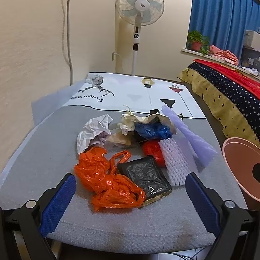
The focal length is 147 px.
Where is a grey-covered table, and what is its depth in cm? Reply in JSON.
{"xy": [41, 159], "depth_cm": 24.6}
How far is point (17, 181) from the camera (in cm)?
19.4
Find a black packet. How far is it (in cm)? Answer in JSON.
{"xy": [147, 177], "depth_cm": 23.9}
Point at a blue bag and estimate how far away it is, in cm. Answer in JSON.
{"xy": [152, 131], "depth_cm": 27.3}
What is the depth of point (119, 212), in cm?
19.4
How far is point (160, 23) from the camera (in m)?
1.24
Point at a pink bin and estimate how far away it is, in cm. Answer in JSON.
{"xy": [247, 166], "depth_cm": 39.3}
